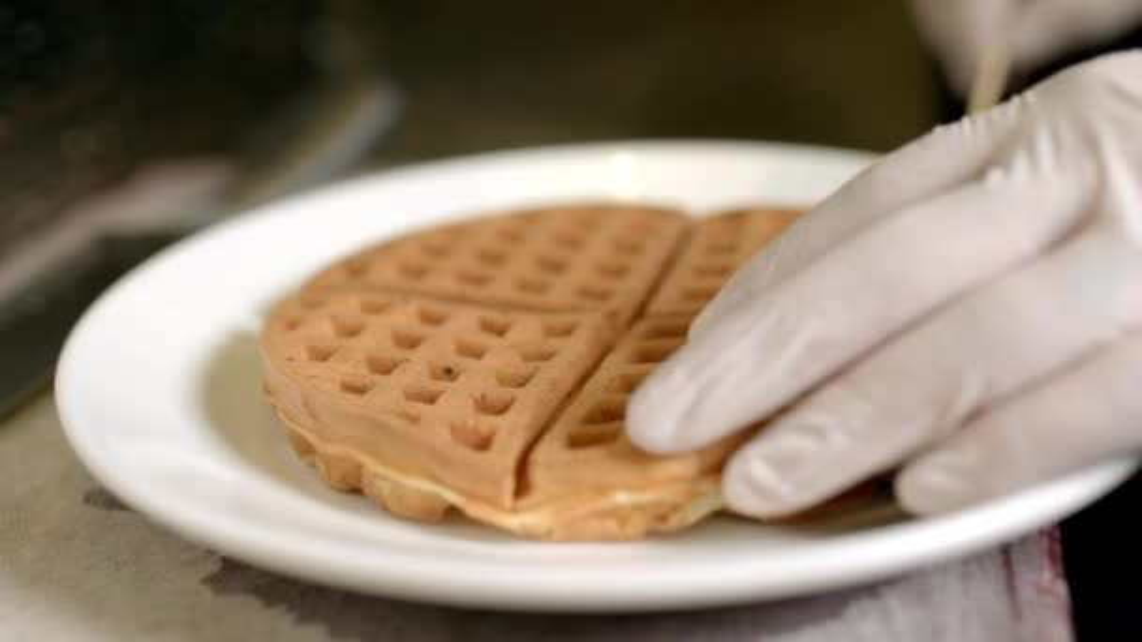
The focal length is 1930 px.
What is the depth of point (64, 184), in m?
0.66
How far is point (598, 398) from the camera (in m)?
0.48
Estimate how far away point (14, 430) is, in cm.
54.3
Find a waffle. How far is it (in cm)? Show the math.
Location: (509, 366)
Edges: (273, 404), (795, 213)
Size in the image = √((795 - 273)² + (404 - 213)²) = 556 px
Real size ≈ 14.4 cm
Depth = focal length × real size / size in the image = 1930 × 14.4 / 556 = 50.0 cm
